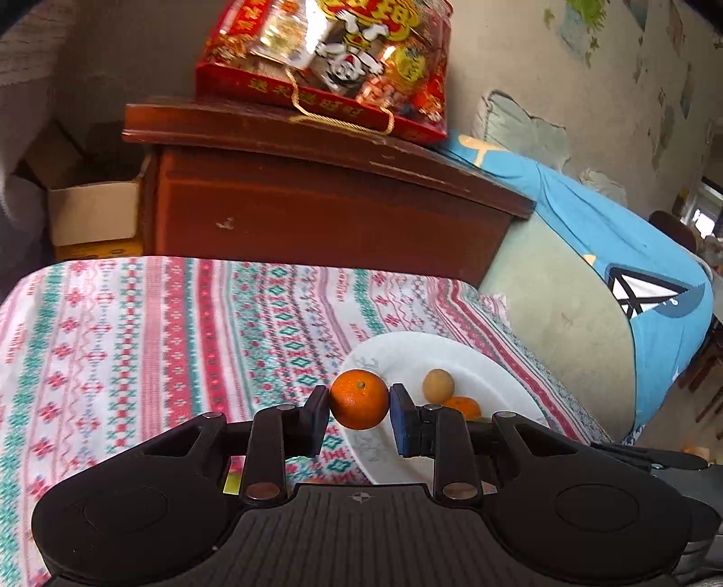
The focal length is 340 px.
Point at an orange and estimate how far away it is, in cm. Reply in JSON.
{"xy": [357, 394], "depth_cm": 14.6}
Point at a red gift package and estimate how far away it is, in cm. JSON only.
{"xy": [367, 64], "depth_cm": 38.5}
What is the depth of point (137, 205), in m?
0.316
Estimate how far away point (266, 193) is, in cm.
26.7
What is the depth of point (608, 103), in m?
0.823
